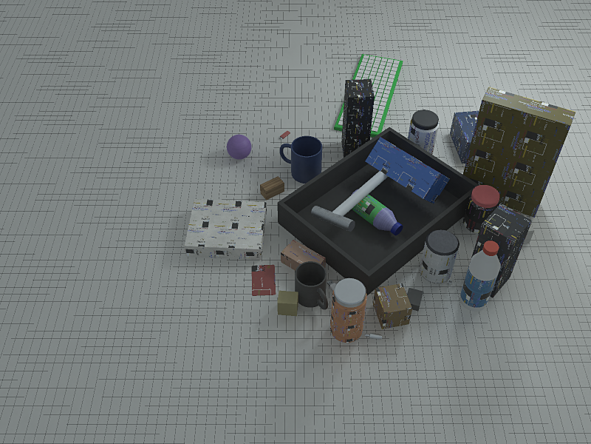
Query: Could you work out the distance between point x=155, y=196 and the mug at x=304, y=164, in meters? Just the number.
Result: 0.39
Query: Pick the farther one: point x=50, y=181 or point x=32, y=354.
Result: point x=50, y=181
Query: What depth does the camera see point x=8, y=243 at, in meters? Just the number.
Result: 1.65
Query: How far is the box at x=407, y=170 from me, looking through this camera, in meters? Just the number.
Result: 1.66
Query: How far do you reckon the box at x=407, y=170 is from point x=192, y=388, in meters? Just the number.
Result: 0.72
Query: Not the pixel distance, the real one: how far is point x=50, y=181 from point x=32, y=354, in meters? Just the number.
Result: 0.52
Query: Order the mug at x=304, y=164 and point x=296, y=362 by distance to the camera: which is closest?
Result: point x=296, y=362
